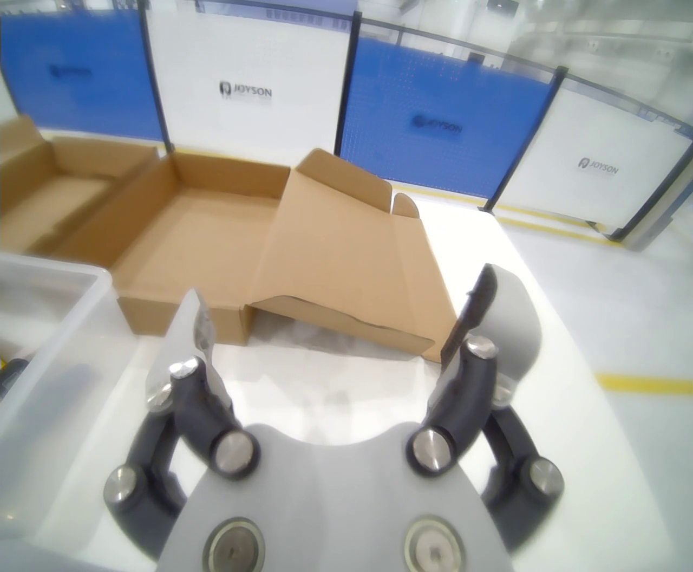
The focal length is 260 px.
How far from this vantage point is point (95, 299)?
19.6 cm

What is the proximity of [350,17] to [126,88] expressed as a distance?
6.071 ft

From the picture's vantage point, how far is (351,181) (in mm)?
481

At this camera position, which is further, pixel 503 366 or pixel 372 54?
pixel 372 54

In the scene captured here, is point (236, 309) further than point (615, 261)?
No

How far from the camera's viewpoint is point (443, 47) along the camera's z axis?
1691 millimetres

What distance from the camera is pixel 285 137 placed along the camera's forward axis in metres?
2.181

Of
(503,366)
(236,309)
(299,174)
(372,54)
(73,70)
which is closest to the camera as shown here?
(503,366)

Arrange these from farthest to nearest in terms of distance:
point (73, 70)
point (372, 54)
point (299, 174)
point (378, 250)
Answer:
point (73, 70), point (372, 54), point (299, 174), point (378, 250)

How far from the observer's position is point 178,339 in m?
0.089

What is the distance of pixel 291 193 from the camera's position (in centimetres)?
40.4

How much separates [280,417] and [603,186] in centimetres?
348.9

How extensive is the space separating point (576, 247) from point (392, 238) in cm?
294.0

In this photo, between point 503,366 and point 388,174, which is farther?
point 388,174

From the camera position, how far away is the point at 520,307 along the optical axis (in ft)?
0.260

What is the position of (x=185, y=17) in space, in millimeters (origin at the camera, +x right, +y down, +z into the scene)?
(-1062, -1812, 1662)

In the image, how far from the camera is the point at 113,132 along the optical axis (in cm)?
224.1

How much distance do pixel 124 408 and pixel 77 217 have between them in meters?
0.242

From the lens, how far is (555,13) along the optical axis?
5.064 ft

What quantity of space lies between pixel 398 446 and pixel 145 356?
0.297 m

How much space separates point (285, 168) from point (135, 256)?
27.3 cm

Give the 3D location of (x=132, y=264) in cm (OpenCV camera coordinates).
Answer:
(-27.7, -1.7, 34.2)

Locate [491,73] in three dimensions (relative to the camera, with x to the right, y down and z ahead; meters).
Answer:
(1.109, -1.474, 1.774)
